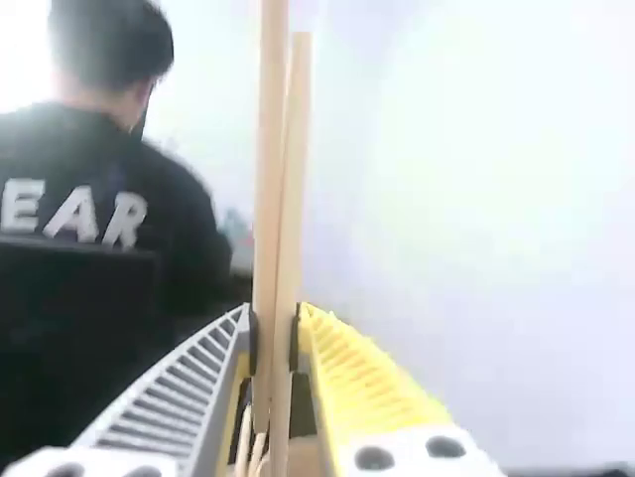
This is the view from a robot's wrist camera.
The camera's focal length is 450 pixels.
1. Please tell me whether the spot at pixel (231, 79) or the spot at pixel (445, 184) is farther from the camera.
spot at pixel (231, 79)
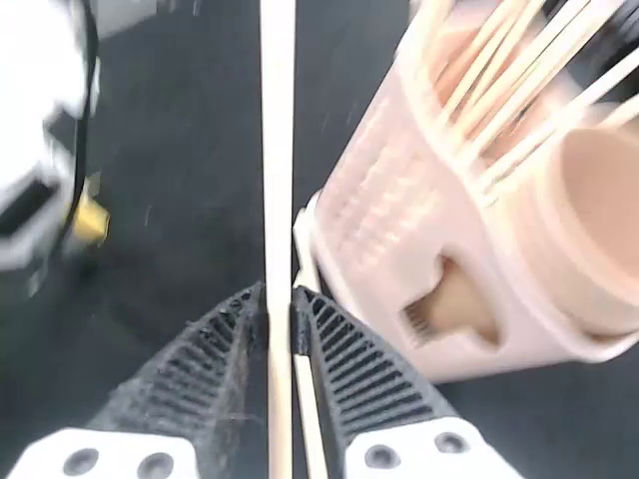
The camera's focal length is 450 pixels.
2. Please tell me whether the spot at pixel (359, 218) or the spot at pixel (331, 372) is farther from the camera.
spot at pixel (359, 218)
